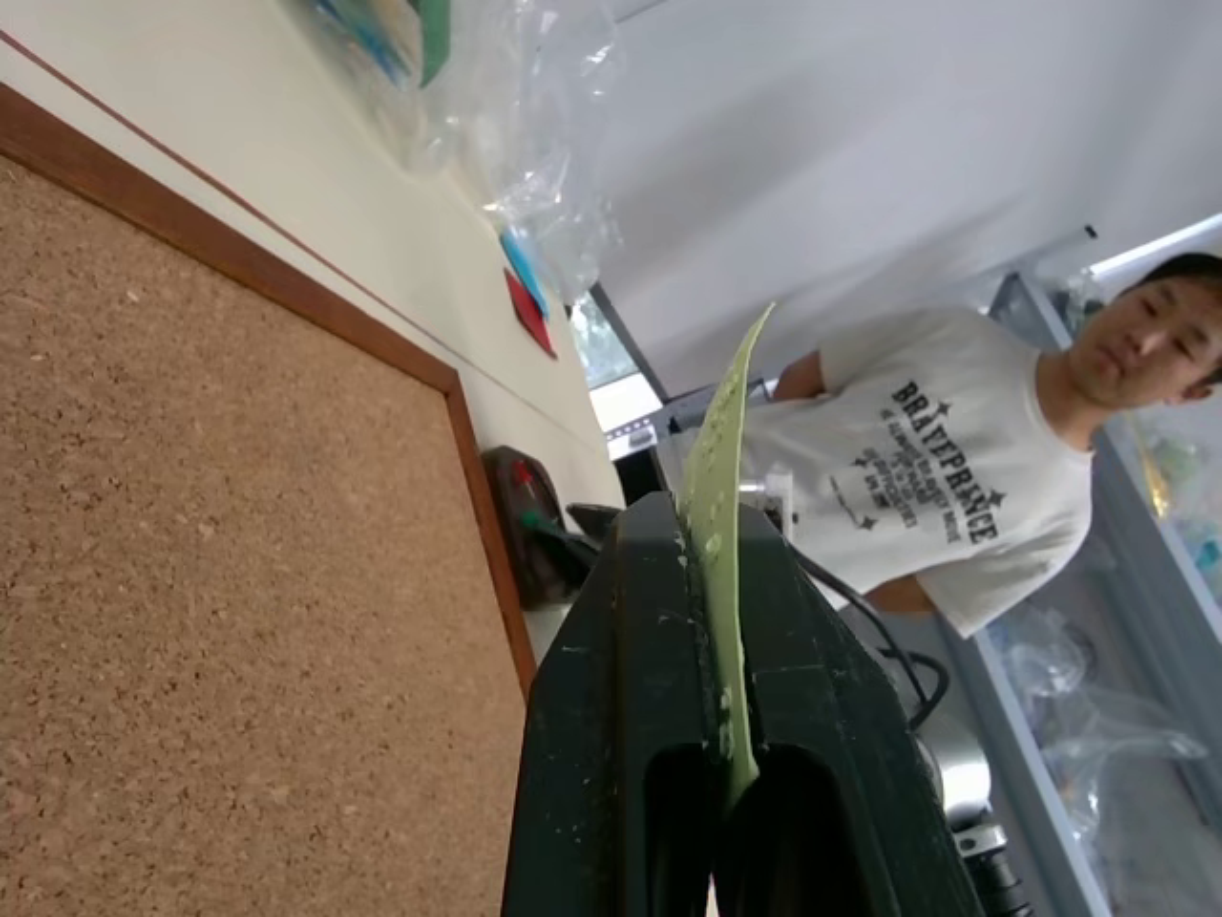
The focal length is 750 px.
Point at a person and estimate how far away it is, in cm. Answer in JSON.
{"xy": [917, 480], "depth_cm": 97.0}
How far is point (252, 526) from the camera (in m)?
0.191
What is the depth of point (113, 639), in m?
0.140
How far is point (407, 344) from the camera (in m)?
0.328
